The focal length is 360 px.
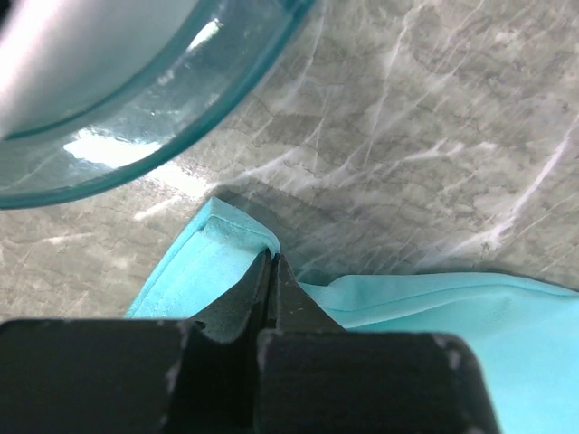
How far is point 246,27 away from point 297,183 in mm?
101

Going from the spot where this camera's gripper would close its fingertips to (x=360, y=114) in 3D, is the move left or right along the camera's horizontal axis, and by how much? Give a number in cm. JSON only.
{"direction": "right", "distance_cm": 3.7}

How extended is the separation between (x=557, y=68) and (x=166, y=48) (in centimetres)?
16.2

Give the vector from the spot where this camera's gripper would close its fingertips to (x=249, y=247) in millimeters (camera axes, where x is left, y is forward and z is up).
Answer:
(11, 6, 5)

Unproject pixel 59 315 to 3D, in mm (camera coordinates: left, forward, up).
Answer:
(121, 185, -50)

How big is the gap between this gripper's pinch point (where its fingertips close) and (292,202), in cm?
3.1

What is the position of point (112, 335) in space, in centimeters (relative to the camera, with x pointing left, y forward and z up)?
(1.7, 3.3, -1.1)

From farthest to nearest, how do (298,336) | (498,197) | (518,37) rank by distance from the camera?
(498,197), (518,37), (298,336)

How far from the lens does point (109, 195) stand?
0.16 meters

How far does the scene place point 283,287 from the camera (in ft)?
0.34

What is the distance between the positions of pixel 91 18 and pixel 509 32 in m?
0.16

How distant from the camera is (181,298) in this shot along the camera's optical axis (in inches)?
6.51

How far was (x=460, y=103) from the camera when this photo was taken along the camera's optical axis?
0.15m

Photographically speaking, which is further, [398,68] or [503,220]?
[503,220]

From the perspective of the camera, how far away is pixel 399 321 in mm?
185

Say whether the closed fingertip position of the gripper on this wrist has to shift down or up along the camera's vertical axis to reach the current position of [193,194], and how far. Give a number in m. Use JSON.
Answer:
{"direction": "up", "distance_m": 0.029}

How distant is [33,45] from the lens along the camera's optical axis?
0.410 feet

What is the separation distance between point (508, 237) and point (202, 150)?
6.14 inches

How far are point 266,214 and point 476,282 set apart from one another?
114mm

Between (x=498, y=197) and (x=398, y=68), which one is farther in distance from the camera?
(x=498, y=197)

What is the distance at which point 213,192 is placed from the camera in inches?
6.38

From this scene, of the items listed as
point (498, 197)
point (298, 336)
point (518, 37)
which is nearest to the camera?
point (298, 336)

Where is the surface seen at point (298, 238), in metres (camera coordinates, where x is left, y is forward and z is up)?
(-0.005, 0.173, -0.009)

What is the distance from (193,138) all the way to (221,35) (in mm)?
20

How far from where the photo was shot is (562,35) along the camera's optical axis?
0.14 meters

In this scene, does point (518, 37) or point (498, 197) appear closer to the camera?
point (518, 37)

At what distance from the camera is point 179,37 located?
6.4cm
